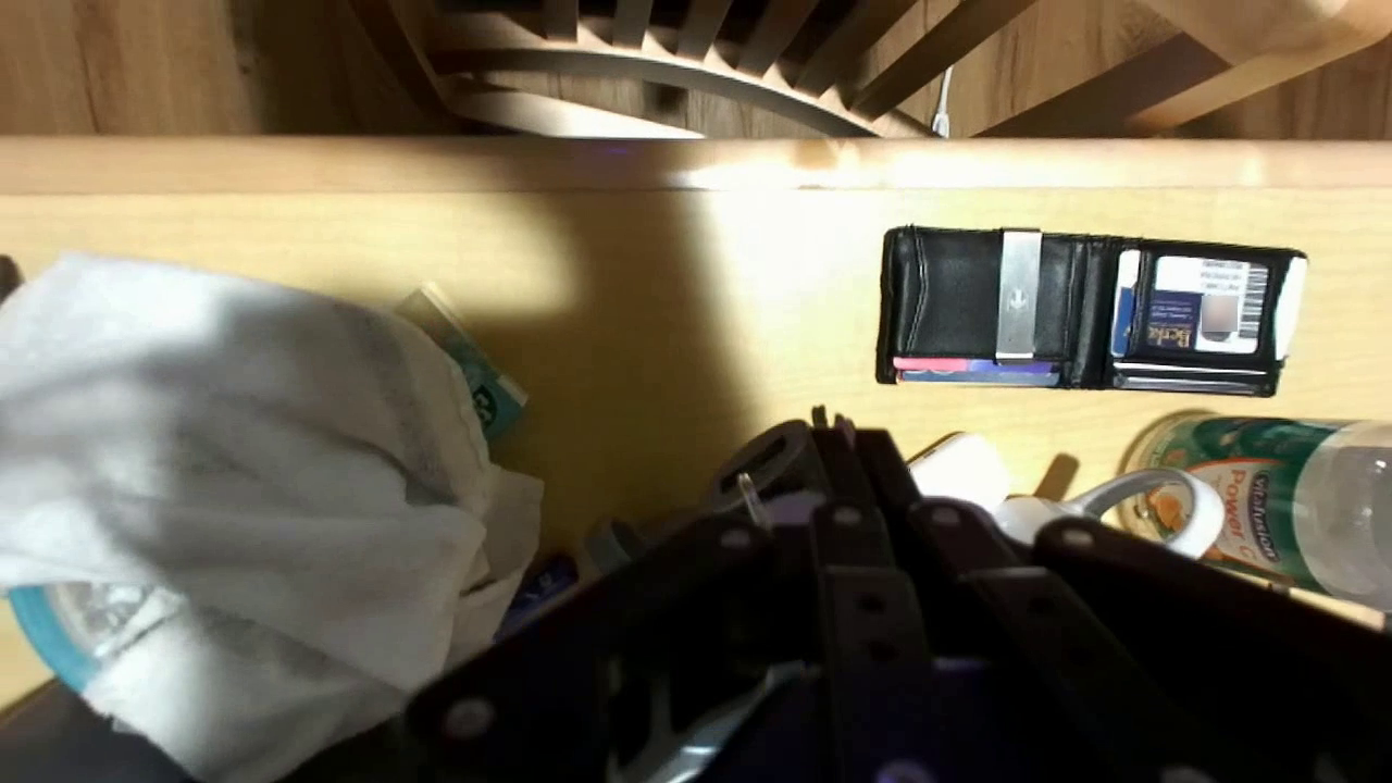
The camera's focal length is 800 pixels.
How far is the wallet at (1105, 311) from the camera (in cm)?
44.4
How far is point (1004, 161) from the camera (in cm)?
41.3
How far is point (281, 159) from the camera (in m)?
0.363
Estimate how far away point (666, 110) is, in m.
1.129
